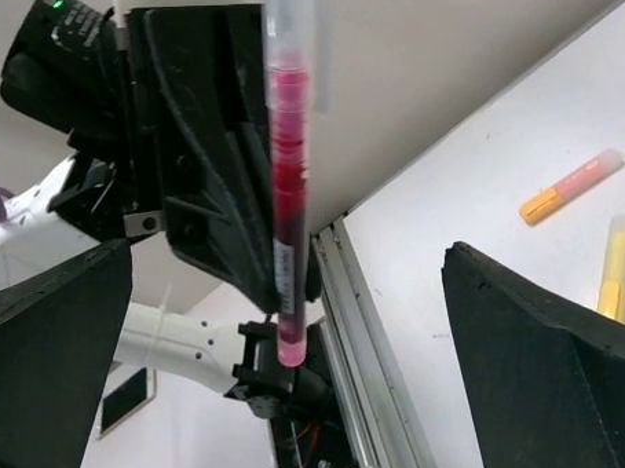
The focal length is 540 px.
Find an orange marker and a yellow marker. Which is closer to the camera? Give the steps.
Orange marker: at (607, 163), depth ≈ 58.1 cm
Yellow marker: at (614, 304), depth ≈ 48.6 cm
Depths: 48.6 < 58.1
Closer: yellow marker
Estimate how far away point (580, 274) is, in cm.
53.7
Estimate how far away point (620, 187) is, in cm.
55.9
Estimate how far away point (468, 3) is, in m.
0.71
